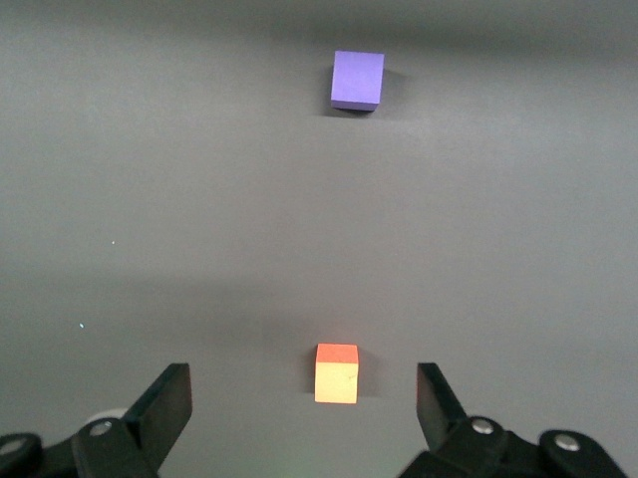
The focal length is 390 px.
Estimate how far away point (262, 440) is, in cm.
62.9
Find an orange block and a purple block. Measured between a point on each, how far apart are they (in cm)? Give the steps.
Orange block: at (337, 358), depth: about 55.5 cm
Purple block: at (357, 75), depth: about 47.2 cm
Gap in the image plane: about 37.5 cm
Depth gap = 55.5 - 47.2 = 8.3 cm
Straight-line distance = sqrt(gap in the image plane^2 + depth gap^2) = sqrt(37.5^2 + 8.3^2) = 38.4 cm
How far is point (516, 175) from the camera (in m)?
0.55
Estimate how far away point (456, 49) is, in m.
0.52
